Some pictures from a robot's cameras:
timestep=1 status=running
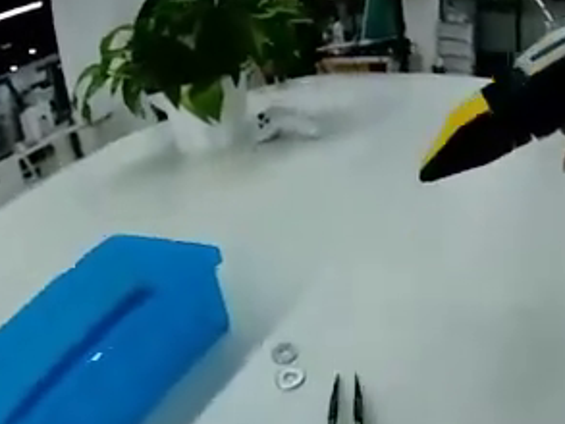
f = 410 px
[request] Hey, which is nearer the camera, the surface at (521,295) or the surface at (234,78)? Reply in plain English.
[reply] Of the surface at (521,295) and the surface at (234,78), the camera is closer to the surface at (521,295).
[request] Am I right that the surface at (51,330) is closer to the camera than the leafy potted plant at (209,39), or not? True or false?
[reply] True
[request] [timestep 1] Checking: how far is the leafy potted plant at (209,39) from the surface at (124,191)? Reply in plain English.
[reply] From the leafy potted plant at (209,39) to the surface at (124,191) it is 0.258 meters.
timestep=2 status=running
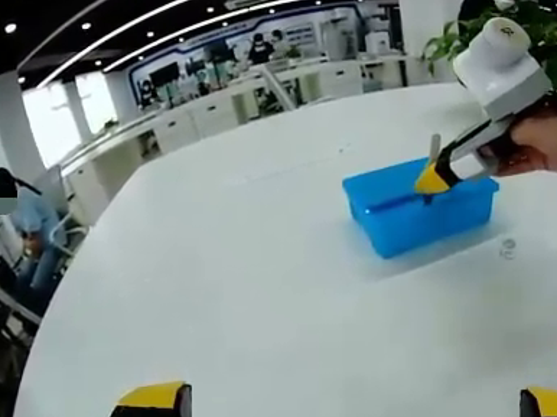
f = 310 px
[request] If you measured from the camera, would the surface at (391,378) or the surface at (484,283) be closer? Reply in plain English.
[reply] In the depth comparison of the surface at (391,378) and the surface at (484,283), the closer one is the surface at (391,378).
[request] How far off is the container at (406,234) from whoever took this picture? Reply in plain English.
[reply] The container at (406,234) is at a depth of 0.304 meters.
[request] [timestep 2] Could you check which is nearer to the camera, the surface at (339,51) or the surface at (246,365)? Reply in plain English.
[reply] Of the surface at (339,51) and the surface at (246,365), nearest the camera position is the surface at (246,365).
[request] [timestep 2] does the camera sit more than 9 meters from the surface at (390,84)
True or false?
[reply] False
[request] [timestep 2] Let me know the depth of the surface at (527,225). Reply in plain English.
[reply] The range from the camera to the surface at (527,225) is 0.285 meters.
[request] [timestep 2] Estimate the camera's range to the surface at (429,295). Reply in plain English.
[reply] The depth of the surface at (429,295) is 0.259 meters.
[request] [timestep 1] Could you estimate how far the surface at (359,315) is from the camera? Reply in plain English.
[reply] The surface at (359,315) is at a depth of 0.248 meters.
